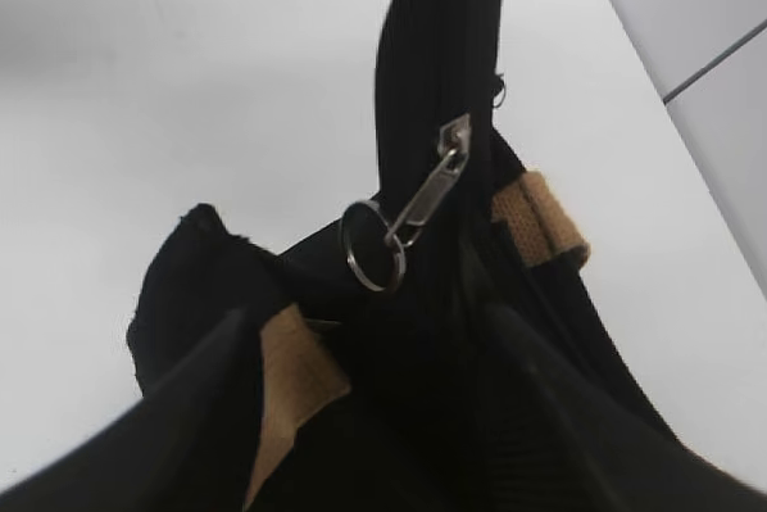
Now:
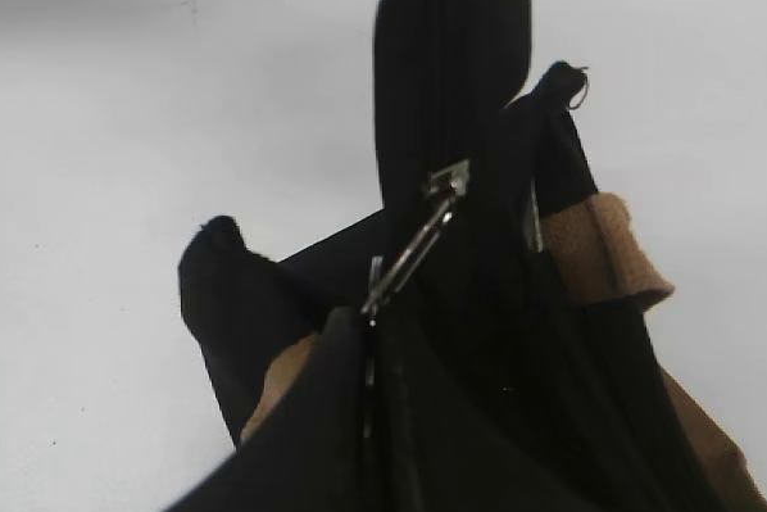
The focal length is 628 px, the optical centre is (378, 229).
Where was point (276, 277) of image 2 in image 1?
[259, 257]
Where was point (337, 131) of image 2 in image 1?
[257, 157]
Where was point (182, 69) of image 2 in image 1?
[94, 104]
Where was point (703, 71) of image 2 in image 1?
[575, 93]
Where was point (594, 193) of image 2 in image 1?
[524, 172]
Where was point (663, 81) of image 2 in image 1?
[544, 103]
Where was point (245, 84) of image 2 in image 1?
[161, 116]
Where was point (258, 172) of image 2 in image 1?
[181, 201]
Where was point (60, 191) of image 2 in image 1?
out of view
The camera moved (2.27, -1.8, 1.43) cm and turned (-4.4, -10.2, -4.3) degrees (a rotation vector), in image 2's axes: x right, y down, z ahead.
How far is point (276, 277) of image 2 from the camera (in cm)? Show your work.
Match in image 1: (259, 257)
Lens distortion: small
Corrected for the turn = (259, 257) rotated by (4.4, 10.2, 4.3) degrees = (372, 204)
Parallax in x = 372 - 276 = 96 px
Pixels from centre = 372 - 378 = -6 px
Depth = (focal length * move right - pixels from centre * move ahead) / parallax = (628 * 2.27 - (-6) * 1.43) / 96 = (1425.56 - (-8.58)) / 96 = 1434.14 / 96 = 14.9 cm
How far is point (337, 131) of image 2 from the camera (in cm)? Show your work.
Match in image 1: (257, 157)
Lens distortion: small
Corrected for the turn = (257, 157) rotated by (4.4, 10.2, 4.3) degrees = (377, 105)
Parallax in x = 377 - 337 = 40 px
Pixels from centre = 377 - 378 = -1 px
Depth = (focal length * move right - pixels from centre * move ahead) / parallax = (628 * 2.27 - (-1) * 1.43) / 40 = (1425.56 - (-1.43)) / 40 = 1426.99 / 40 = 35.7 cm
